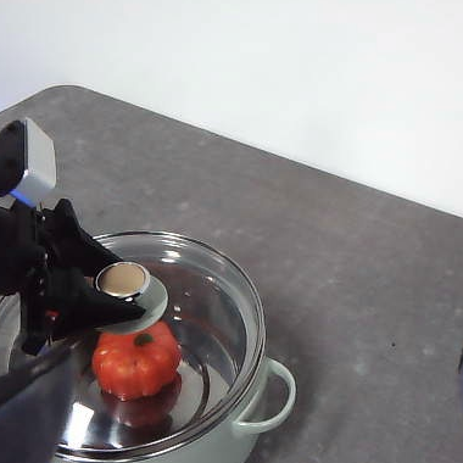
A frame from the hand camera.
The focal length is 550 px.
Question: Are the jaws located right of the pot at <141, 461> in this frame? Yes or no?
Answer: yes

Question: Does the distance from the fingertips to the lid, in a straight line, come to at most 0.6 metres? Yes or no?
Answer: yes

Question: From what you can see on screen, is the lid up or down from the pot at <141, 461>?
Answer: up

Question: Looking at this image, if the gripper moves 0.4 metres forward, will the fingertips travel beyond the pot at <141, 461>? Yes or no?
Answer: yes

